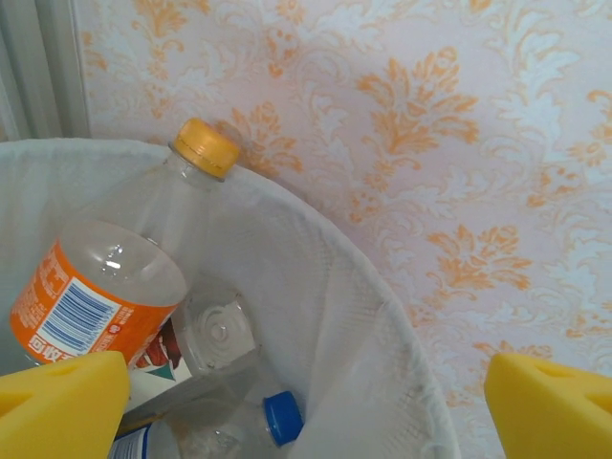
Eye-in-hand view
The distance from the camera to the bin at (382,316) is 171 millimetres.
Of point (94,227) and point (316,202), the one sitting further away is point (316,202).
A straight line from the bin at (382,316) to the orange-label bottle at (105,296) would be 129 millimetres long.
The orange-label bottle at (105,296) lies at roughly 175 millimetres from the camera.
Point (474,430) sits 309 millimetres from the camera.
Between point (365,102) and point (249,251), the nearer to the camera turns out to be point (365,102).
Point (558,404) has a depth from the camera of 68 millimetres.
